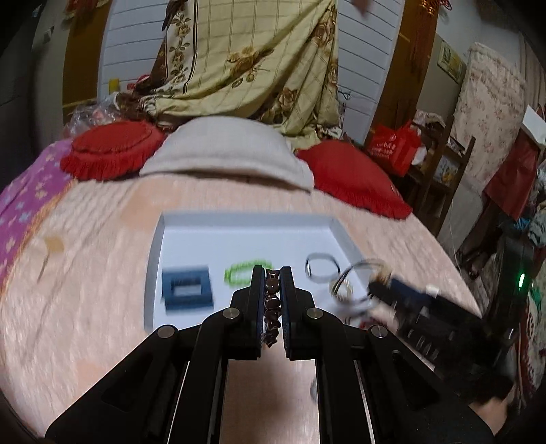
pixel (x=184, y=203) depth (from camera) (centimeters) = 35.7
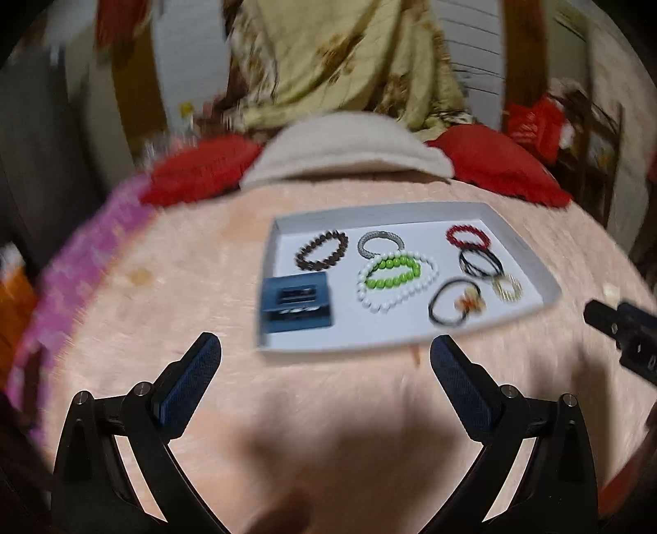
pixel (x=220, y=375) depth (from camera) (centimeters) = 18.5
